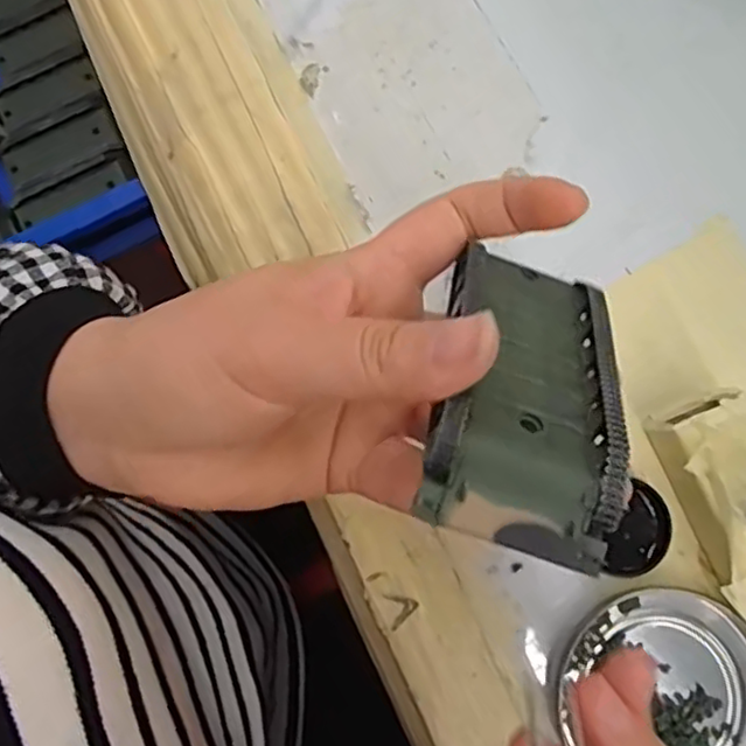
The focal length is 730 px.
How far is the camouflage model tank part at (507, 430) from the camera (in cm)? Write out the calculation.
Endpoints: (562, 279), (515, 552)
Physical span ≈ 7.2 cm
Apparent span = √((562 − 515)² + (552 − 279)²) = 277 px
Distance = focal length × physical span / apparent span = 730 × 7.2 / 277 = 19.0 cm
